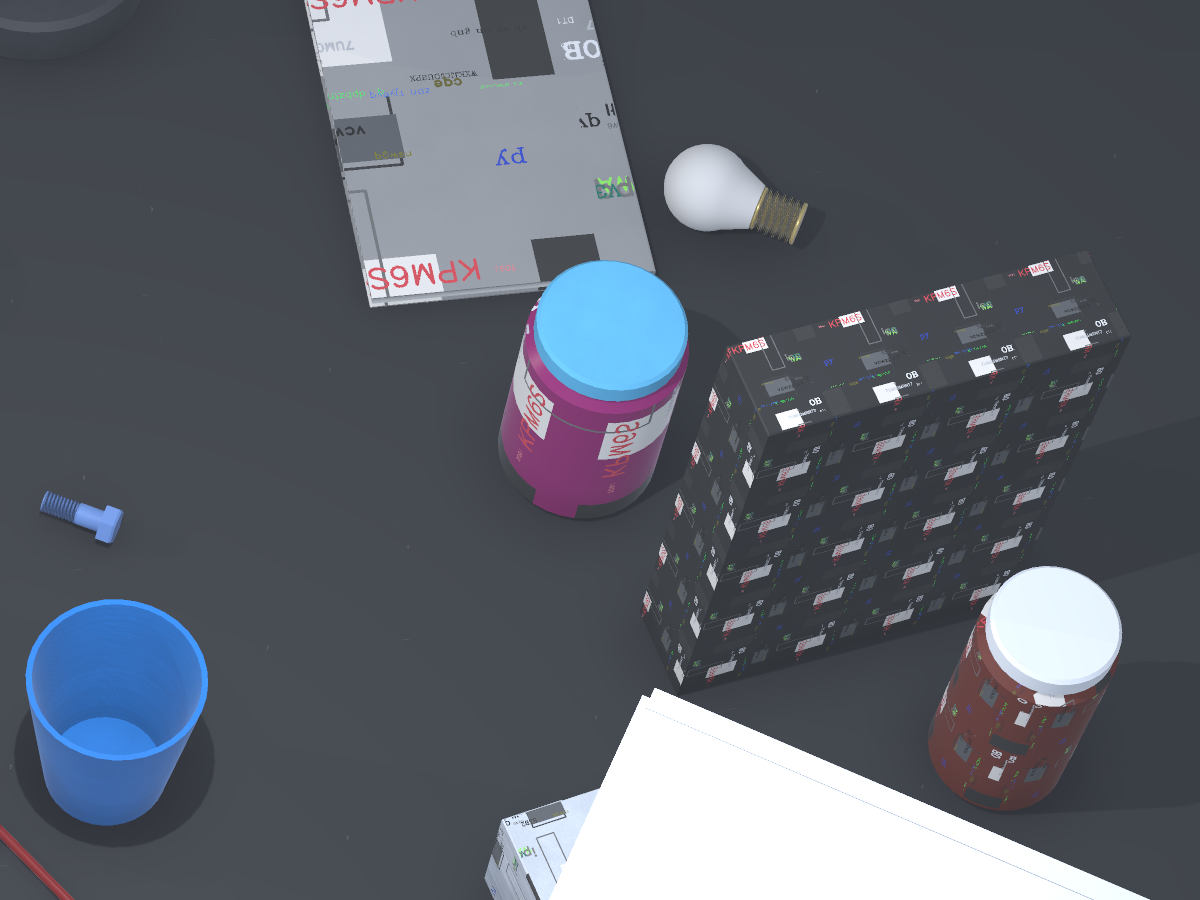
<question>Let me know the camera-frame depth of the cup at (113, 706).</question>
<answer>8.0 feet</answer>
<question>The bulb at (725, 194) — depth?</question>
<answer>8.6 feet</answer>
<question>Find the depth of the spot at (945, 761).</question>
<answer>8.1 feet</answer>
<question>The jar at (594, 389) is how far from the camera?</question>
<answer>8.0 feet</answer>
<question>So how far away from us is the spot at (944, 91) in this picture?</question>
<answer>9.0 feet</answer>
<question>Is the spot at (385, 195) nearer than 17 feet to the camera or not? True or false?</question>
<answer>true</answer>
